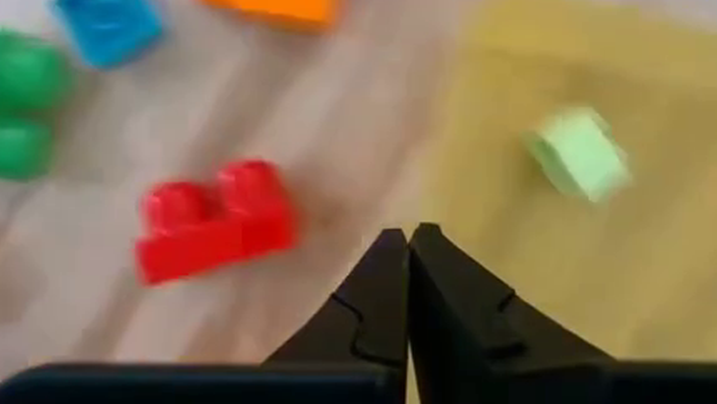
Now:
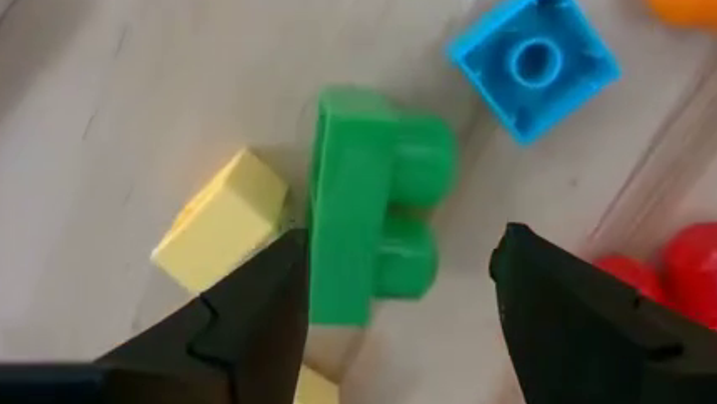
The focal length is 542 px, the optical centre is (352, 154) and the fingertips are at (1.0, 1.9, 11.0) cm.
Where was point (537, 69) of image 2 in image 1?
[107, 18]
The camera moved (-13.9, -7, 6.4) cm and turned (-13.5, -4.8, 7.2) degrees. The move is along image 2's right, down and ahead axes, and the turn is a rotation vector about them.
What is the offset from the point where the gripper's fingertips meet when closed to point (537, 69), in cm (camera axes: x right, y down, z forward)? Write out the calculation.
In image 1: (107, 18)
Lens distortion: small
With the camera's turn undone = (107, 18) rotated by (13.5, 4.8, -7.2) degrees = (118, -89)
Parallax in x = 118 − 537 = -419 px
Pixels from centre = 118 − 352 = -234 px
Depth = (focal length × move right − pixels from centre × move ahead) / parallax = (542 × (-13.9) − (-234) × 6.4) / (-419) = (-7533.8 − (-1497.6)) / (-419) = -6036.2 / (-419) = 14.4 cm
Right of the camera = (x − centre x) × depth / focal length = (537 − 352) × 14.4 / 542 = 4.9 cm
Down from the camera = (y − centre y) × depth / focal length = (69 − 154) × 14.4 / 542 = -2.3 cm
Offset = (right, down, depth) − fingertips = (4.9, -2.3, 14.4) − (1.0, 1.9, 11.0) = (3.9, -4.2, 3.4) cm
Between the fingers? no
